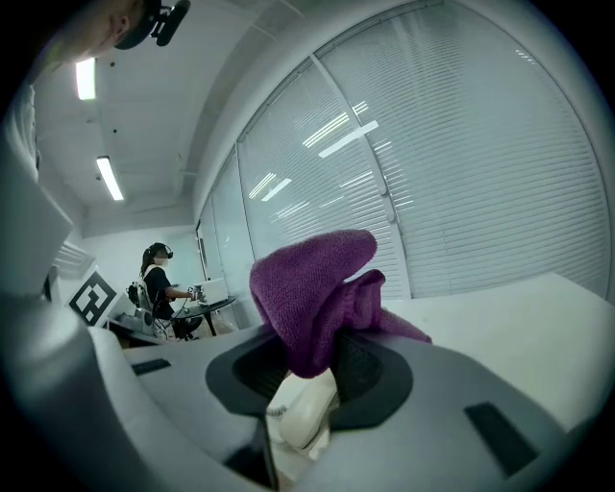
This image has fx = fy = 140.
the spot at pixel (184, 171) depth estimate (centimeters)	234.0
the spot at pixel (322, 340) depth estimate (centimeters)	8.5
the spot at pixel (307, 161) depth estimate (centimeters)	73.7
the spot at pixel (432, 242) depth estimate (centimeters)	42.5
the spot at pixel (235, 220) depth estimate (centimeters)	138.0
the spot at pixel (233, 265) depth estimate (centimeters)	157.7
